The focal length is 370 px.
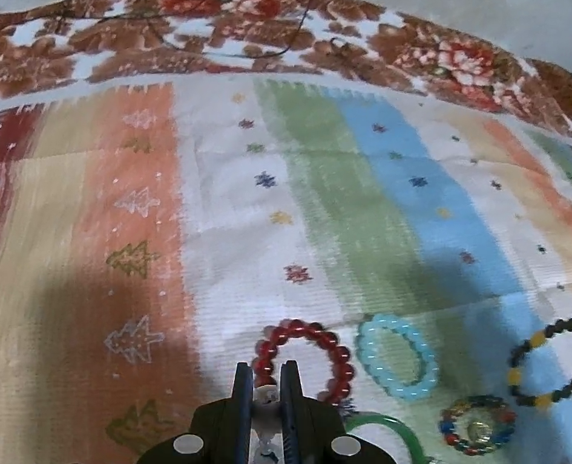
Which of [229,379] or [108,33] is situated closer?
[229,379]

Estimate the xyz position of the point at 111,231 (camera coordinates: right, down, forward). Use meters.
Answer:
(-0.148, -0.004, 0.294)

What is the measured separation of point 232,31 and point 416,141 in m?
0.421

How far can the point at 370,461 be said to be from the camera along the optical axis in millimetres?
62

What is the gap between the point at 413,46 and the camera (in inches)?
30.68

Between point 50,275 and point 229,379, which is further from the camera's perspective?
point 50,275

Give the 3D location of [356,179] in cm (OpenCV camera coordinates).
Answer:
(7.9, -6.0, 41.0)

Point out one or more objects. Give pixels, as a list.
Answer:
- black-and-yellow bead bracelet (552, 363)

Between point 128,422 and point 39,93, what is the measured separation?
504 mm

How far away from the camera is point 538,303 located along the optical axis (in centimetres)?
33.6

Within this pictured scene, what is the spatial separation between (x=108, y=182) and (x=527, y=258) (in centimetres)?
47.3

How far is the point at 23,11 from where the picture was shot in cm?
60.7

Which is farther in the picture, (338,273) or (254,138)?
(254,138)

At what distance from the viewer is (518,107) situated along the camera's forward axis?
806mm

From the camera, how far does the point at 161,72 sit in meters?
0.516

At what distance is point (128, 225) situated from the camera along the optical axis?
0.987 ft

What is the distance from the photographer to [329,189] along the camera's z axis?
0.387 metres
